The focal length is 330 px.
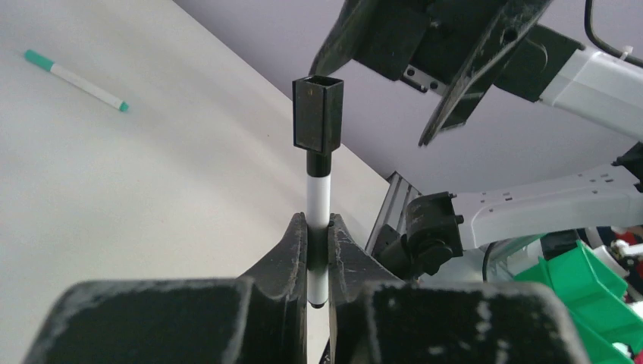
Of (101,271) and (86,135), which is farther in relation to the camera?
(86,135)

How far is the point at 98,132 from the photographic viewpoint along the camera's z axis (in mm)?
383

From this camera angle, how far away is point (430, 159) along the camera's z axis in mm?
732

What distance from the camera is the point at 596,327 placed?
0.61 metres

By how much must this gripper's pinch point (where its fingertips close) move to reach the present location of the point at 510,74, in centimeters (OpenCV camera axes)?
(16.3, -11.1, 13.0)

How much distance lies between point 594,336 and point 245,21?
3.106 ft

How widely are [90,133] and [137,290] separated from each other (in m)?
0.43

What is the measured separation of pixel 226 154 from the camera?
484 millimetres

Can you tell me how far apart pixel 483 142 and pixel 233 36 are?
1.967ft

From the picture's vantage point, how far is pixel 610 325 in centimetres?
59.9

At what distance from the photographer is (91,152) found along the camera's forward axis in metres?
0.36

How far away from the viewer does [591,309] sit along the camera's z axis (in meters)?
0.60

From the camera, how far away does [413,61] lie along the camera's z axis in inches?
9.74

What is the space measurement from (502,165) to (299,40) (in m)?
0.51

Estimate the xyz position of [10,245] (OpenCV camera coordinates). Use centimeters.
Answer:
(-25.6, 5.1, 26.5)

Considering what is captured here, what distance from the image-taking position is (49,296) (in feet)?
0.85

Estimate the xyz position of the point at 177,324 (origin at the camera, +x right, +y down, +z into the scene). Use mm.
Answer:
(-14, 14, 32)

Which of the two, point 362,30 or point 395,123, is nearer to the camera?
point 362,30

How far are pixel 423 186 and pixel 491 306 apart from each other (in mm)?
764

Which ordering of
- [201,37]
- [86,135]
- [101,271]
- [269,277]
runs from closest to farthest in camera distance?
1. [269,277]
2. [101,271]
3. [86,135]
4. [201,37]

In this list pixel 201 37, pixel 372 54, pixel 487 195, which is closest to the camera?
pixel 372 54

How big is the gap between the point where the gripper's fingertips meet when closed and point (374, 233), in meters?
0.43

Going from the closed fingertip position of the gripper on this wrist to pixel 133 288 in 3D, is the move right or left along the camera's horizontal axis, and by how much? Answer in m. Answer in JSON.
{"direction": "left", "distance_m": 0.019}

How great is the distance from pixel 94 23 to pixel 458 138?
692mm

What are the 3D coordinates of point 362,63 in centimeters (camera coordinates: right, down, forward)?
(3.0, -9.2, 24.8)

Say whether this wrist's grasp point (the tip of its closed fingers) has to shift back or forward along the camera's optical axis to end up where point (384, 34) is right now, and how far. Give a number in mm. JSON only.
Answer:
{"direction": "forward", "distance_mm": 85}
